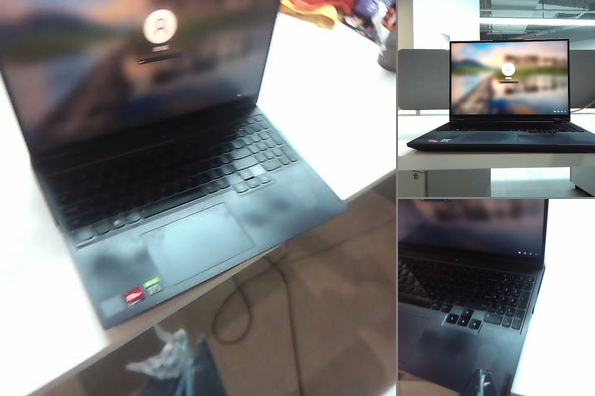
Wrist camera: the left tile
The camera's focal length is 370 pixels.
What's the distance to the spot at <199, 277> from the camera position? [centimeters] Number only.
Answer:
42.8
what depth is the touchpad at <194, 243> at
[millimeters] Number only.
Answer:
455
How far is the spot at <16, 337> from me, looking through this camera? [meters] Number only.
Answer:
0.391
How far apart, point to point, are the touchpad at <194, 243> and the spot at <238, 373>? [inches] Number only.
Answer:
32.2
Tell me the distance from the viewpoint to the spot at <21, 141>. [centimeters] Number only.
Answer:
55.1
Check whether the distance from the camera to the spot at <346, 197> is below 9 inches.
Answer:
No.
